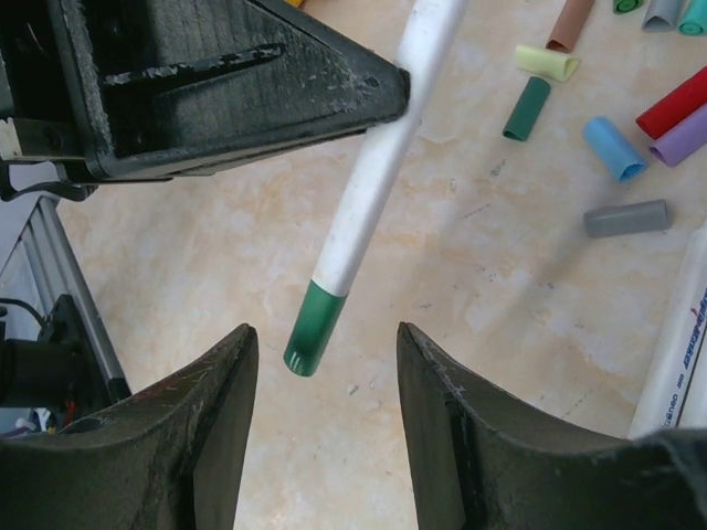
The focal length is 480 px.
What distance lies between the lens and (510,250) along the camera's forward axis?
0.778 feet

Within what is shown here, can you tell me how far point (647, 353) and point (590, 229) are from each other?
0.185 ft

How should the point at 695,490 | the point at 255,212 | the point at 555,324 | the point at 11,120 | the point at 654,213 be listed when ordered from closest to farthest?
the point at 695,490, the point at 11,120, the point at 654,213, the point at 555,324, the point at 255,212

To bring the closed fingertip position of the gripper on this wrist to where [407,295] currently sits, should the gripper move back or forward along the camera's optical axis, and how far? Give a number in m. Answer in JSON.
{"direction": "forward", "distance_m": 0.117}

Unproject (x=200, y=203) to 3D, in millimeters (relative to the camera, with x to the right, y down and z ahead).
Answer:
(-132, -53, 409)

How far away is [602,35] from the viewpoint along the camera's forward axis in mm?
233

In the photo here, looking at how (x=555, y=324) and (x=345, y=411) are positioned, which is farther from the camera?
(x=345, y=411)

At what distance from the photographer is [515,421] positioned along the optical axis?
0.256ft

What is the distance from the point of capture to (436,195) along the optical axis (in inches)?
10.61

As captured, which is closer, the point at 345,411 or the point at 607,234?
the point at 607,234

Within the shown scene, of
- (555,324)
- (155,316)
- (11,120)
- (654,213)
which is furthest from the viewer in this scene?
(155,316)

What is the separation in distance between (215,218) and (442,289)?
0.712 ft

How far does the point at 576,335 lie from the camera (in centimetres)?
21.1

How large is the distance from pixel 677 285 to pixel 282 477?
233mm

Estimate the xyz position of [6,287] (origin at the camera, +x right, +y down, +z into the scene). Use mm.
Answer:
(-488, 32, 650)

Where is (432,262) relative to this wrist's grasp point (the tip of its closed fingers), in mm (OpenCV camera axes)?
(51, -23, 113)

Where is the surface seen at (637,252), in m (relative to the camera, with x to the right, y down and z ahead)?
(0.120, -0.005, 0.204)

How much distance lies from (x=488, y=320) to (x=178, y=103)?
17.2cm

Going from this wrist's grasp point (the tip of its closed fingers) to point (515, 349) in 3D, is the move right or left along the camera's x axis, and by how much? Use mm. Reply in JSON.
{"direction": "right", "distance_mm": 84}

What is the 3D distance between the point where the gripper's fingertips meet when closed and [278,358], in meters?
0.175

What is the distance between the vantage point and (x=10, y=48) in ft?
0.382

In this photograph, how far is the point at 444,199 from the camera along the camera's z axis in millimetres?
266

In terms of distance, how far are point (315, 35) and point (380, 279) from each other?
6.95 inches

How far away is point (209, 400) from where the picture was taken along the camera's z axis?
0.090 m

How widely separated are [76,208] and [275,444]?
43.5 cm

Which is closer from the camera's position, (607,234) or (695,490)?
(695,490)

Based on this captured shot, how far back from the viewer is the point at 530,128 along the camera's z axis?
243mm
